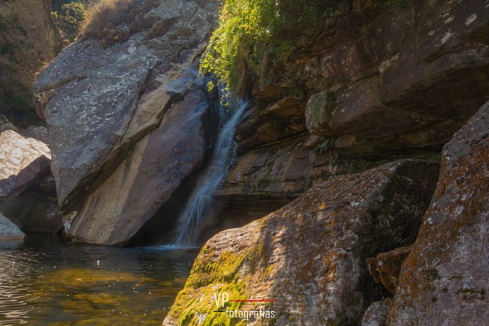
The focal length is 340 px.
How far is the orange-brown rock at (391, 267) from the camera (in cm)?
252.5
